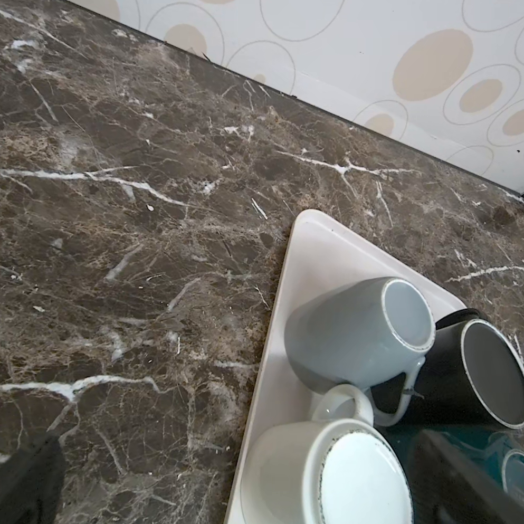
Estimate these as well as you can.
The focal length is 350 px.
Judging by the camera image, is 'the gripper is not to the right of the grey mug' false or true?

True.

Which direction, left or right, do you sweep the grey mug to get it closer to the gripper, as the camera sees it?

Left.

